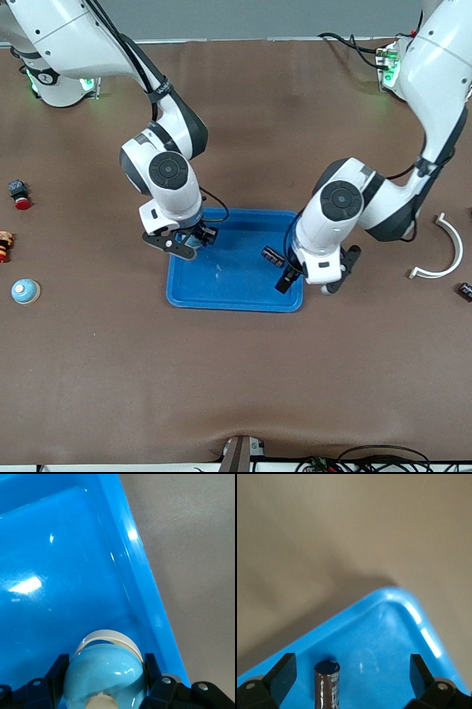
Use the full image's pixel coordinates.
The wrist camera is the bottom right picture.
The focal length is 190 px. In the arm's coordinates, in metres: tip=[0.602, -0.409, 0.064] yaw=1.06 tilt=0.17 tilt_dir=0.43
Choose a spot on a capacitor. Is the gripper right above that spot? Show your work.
Capacitor: at (327, 683)
Where the gripper would land: (348, 633)
Error right in the picture ≈ -0.027 m
Error up in the picture ≈ -0.046 m
Picture right, in the arm's axes = (cos(yaw), sin(yaw)) = (cos(1.06), sin(1.06)) = (0.489, 0.872)
Picture up, in the arm's axes = (-sin(yaw), cos(yaw)) = (-0.872, 0.489)
Move = error right × picture right + error up × picture up = -0.027 × (0.489, 0.872) + (-0.046) × (-0.872, 0.489) = (0.027, -0.046) m
Goal = tip + move = (0.602, -0.409) + (0.027, -0.046) = (0.629, -0.455) m
Length of the move = √(0.027² + (-0.046)²) = 0.053 m
Lined up (within 0.02 m)? 0.053 ≥ 0.02, so no
